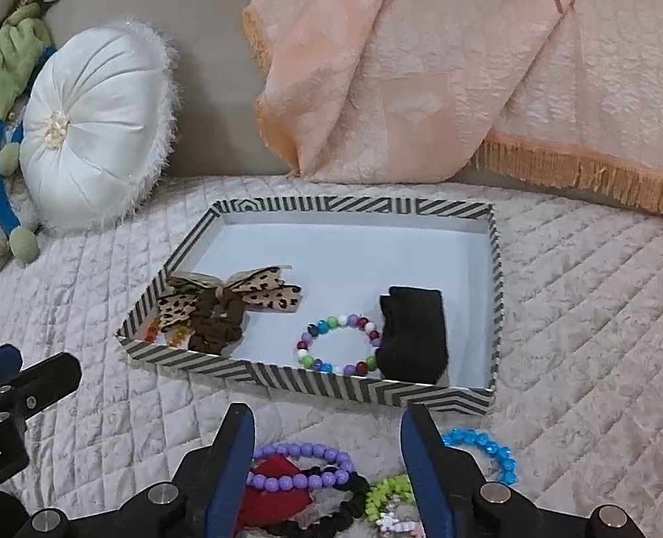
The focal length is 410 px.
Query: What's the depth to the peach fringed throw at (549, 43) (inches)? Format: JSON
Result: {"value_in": 13.9}
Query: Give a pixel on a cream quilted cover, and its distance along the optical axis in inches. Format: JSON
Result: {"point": [615, 373], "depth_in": 10.3}
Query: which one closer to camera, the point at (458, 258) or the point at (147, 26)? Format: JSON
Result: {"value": "point at (458, 258)"}
